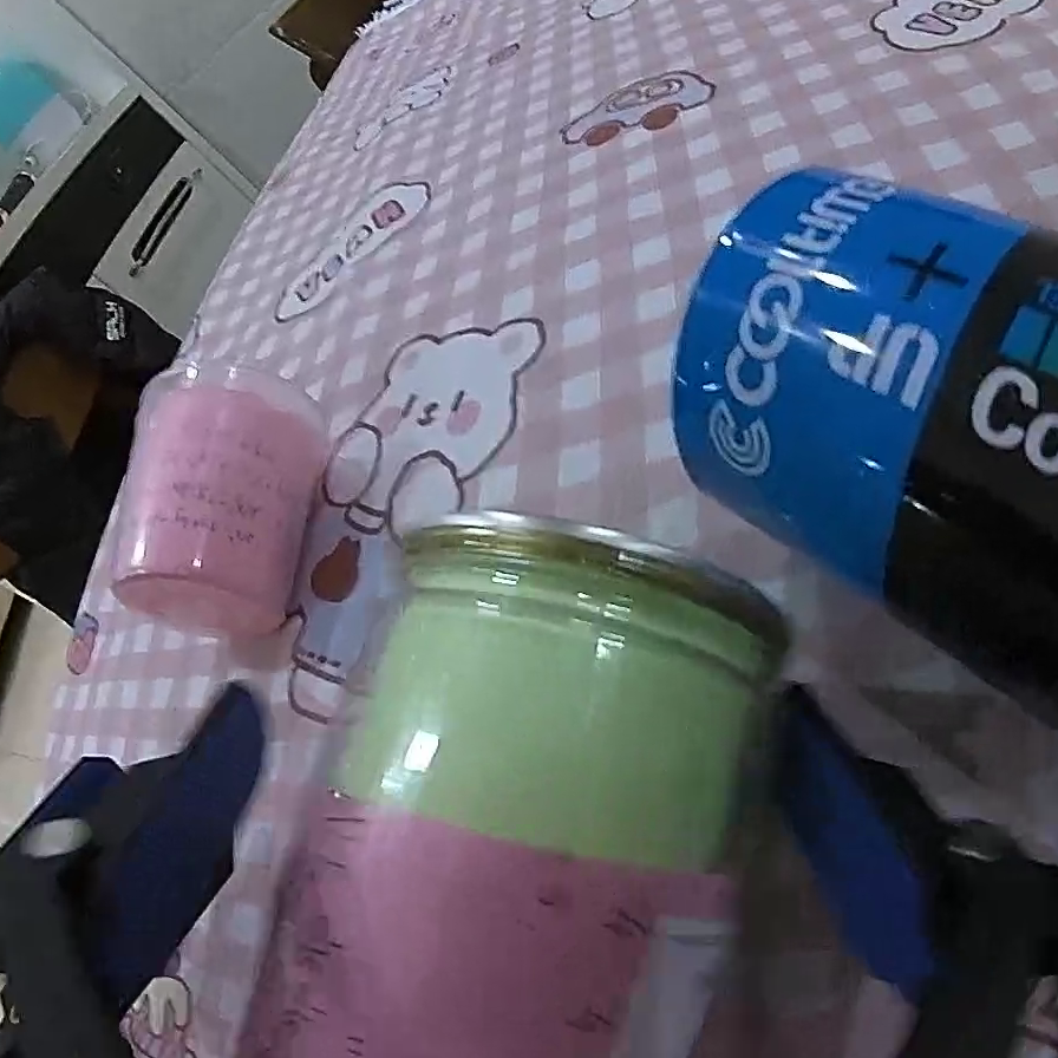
- Determine the physical width of the pale green jar near 572,685. Use a full sentence.
- Width-wise, the pale green jar near 572,685 comes in at 5.3 centimetres.
- The pale green jar near 572,685 — depth? Use a full sentence.
- Along the camera's viewing axis, the pale green jar near 572,685 is 8.4 centimetres out.
- In three-dimensional space, how far apart are the pale green jar near 572,685 and the can near 500,946? Use a full sentence.
- Measured in 3D, the distance from the pale green jar near 572,685 to the can near 500,946 is 3.2 centimetres.
- distance camera the can near 500,946
Use a full sentence.
- The can near 500,946 is at a depth of 7.2 centimetres.
